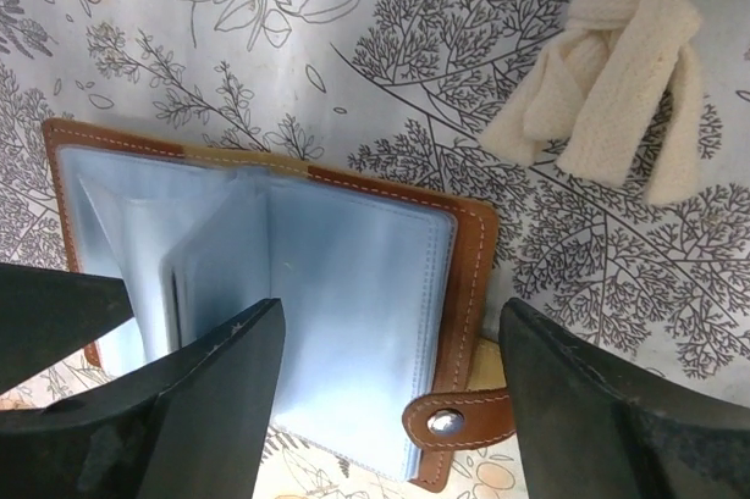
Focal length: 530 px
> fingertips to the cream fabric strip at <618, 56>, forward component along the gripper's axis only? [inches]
0.6 inches
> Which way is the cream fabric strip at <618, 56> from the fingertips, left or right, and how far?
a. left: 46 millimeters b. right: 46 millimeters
b.
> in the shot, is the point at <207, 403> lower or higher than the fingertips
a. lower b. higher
a.
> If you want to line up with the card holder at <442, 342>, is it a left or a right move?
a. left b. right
b.
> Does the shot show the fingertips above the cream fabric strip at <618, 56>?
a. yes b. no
b.
